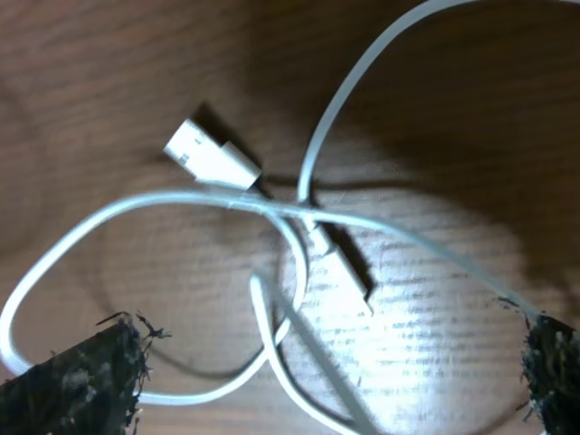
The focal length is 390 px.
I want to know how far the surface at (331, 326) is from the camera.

Estimated at 131 mm.

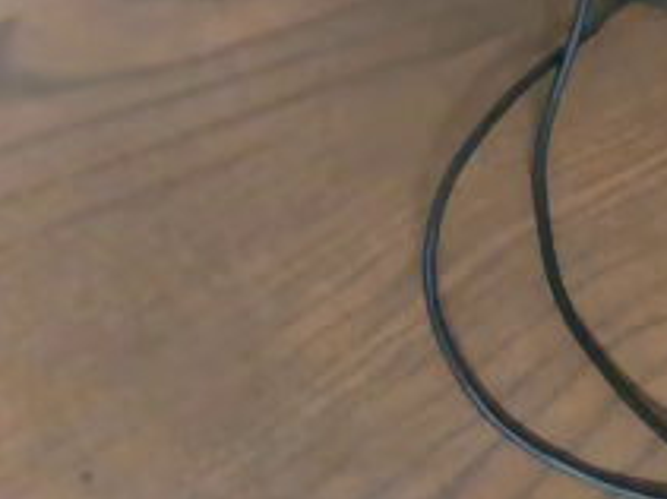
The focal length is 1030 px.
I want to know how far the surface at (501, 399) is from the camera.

Estimated at 365 mm.

